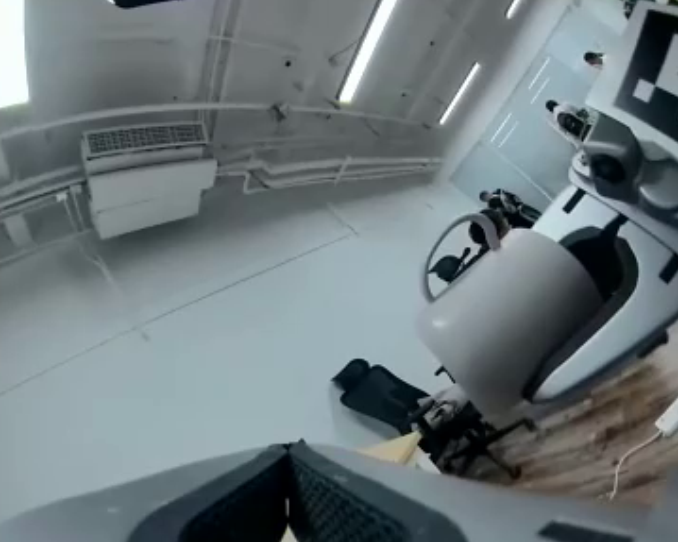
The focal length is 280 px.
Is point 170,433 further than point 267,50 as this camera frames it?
No

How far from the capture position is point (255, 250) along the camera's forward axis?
240.9cm

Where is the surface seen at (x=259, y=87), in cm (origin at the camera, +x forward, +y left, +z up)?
(240.1, 66.4, 173.7)

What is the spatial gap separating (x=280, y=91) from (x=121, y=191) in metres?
1.88

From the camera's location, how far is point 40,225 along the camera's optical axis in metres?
1.42

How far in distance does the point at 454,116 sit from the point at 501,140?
954 mm

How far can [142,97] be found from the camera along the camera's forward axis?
1.63 m

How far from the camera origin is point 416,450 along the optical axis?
0.82 m

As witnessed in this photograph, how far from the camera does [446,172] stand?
565.4cm

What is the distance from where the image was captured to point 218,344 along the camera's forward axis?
1.69 metres

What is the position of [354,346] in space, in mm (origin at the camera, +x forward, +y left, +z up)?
(2240, -131, -599)

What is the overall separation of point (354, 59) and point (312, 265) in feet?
6.23

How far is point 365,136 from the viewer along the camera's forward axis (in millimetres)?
4301

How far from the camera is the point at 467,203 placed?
18.134 feet

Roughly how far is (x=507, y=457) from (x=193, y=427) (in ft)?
5.85

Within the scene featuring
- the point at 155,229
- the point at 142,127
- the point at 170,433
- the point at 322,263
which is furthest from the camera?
the point at 322,263

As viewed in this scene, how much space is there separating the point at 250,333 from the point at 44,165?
6.365 feet

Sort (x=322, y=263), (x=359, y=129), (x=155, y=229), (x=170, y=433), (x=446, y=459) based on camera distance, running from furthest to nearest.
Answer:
(x=359, y=129) → (x=322, y=263) → (x=155, y=229) → (x=446, y=459) → (x=170, y=433)

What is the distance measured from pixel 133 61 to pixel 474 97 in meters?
5.36

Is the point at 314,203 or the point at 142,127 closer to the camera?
the point at 142,127

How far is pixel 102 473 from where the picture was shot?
34.88 inches

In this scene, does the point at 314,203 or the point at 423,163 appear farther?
the point at 423,163

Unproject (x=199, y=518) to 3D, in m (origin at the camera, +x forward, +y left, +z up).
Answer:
(0.051, 0.033, -0.064)
